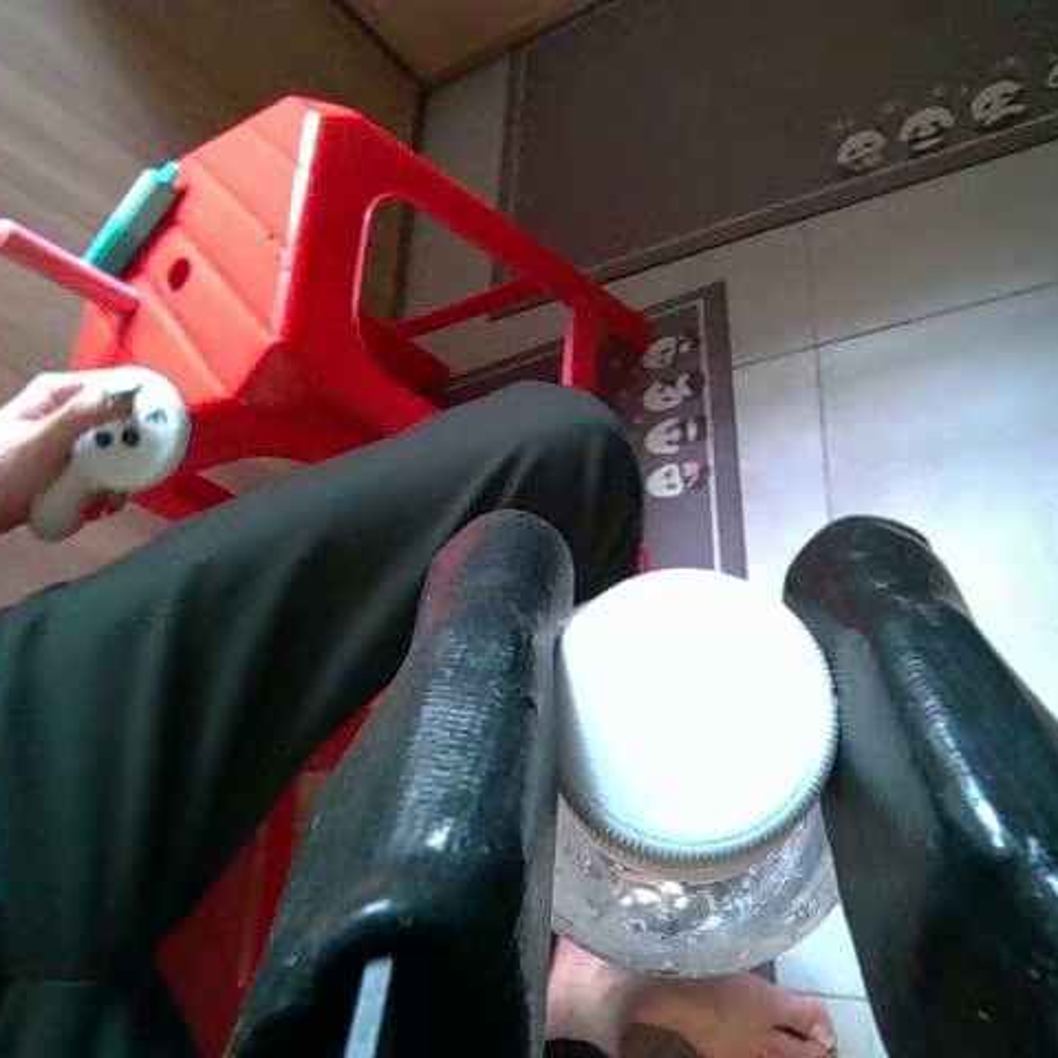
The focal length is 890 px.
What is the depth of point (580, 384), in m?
0.904
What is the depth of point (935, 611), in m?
0.077
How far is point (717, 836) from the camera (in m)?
0.076
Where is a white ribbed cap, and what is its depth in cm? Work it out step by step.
Pixel: (699, 715)
Opposite edges: (698, 571), (698, 876)
Span in pixels = 876 - 571 = 305 px
Physical span ~ 2.9 cm
Distance from the camera = focal length * physical span / span in pixels = 890 * 2.9 / 305 = 8.5 cm
